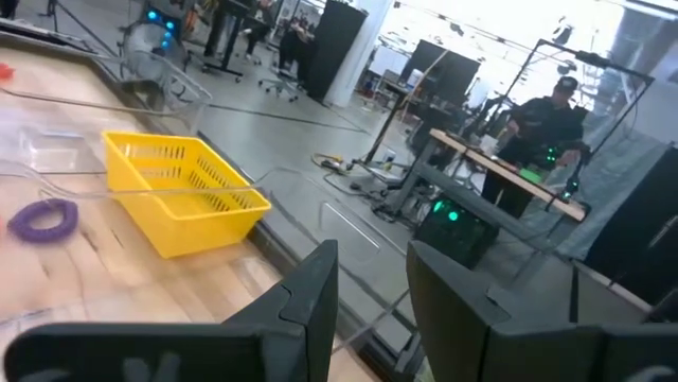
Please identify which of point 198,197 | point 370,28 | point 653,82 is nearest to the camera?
point 198,197

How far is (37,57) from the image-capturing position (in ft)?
1.837

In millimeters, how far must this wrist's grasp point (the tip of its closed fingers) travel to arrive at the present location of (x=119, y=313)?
226

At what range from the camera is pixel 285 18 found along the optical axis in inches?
192.21

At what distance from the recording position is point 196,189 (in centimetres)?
40.5

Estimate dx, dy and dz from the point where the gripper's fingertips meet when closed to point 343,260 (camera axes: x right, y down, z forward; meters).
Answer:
(-0.008, 0.048, 0.231)

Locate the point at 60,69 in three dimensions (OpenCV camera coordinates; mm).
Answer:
(-458, -202, 559)

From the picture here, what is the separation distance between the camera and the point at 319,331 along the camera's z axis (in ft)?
0.225

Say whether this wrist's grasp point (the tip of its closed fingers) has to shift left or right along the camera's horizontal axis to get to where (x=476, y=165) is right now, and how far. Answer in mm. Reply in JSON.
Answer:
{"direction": "right", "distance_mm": 956}

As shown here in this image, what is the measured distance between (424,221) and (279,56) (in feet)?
12.281

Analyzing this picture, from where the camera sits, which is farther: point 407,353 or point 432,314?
point 407,353

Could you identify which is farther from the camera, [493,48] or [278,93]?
[278,93]

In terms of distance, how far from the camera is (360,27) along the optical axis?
17.303 feet

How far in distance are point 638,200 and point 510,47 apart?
192.6cm

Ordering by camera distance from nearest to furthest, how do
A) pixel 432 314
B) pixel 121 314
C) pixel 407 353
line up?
pixel 432 314
pixel 121 314
pixel 407 353

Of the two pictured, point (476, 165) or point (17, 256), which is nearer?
point (17, 256)

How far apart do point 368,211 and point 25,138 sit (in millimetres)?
2650

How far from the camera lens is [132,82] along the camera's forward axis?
0.570 m

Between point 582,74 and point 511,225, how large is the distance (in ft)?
6.793

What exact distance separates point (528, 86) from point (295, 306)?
13.692ft

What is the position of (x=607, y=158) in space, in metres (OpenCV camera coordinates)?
(2.578, -0.332, 3.299)

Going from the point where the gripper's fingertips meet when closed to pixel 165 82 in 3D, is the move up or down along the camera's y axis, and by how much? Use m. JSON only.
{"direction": "up", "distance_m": 0.195}

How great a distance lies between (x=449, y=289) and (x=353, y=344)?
0.264m

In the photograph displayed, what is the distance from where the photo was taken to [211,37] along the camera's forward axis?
4.688m

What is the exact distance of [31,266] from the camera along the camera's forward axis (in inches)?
9.62

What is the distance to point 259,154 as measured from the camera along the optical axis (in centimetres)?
298.2

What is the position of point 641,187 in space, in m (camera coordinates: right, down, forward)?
(2.781, -0.054, 3.156)
